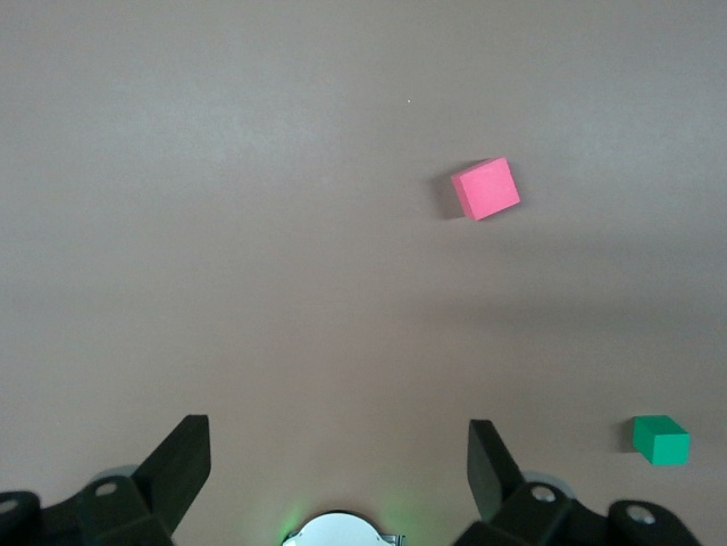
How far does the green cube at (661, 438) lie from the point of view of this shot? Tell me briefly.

Somewhere near 622 millimetres.

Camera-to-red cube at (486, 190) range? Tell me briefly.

Around 537 millimetres.

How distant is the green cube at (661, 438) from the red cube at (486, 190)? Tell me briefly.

About 442 millimetres.

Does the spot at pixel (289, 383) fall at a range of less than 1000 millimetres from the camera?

yes

